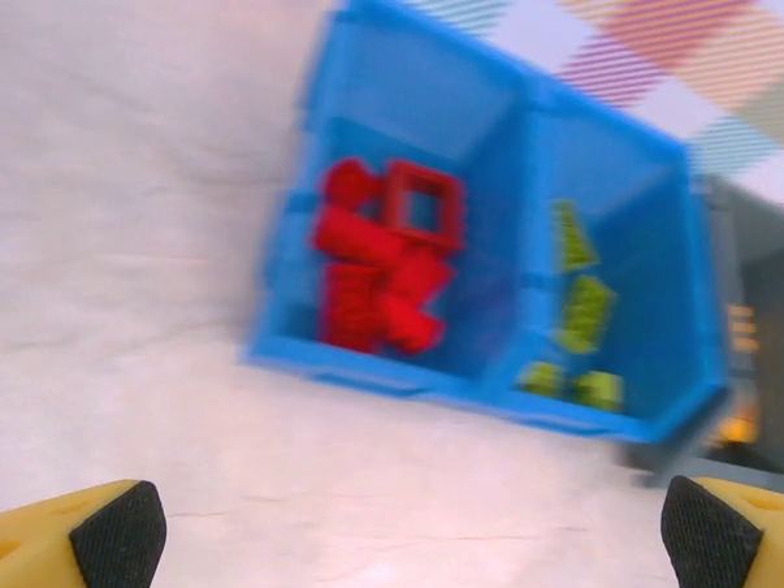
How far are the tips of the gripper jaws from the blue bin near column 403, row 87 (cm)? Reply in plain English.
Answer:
The fingertips are 35.1 cm from the blue bin near column 403, row 87.
